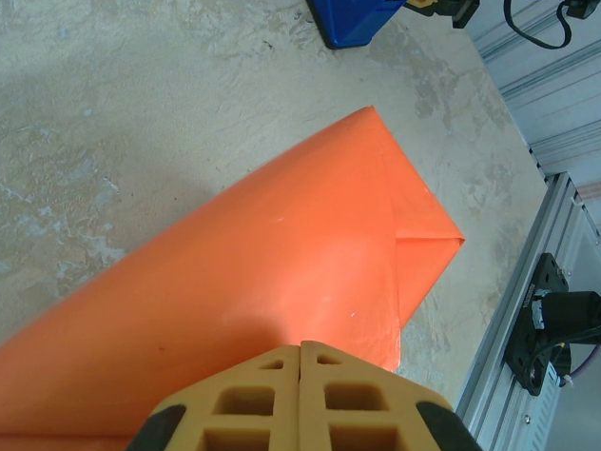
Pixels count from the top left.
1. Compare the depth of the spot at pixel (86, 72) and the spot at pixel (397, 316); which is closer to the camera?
The spot at pixel (397, 316) is nearer.
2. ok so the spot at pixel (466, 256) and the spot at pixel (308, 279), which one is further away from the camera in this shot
That would be the spot at pixel (466, 256).
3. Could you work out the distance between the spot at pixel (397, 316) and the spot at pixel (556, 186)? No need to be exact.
About 66cm, straight-line.
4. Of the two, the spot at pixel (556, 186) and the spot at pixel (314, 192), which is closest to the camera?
The spot at pixel (314, 192), I think.
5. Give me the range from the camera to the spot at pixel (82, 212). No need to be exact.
21cm.
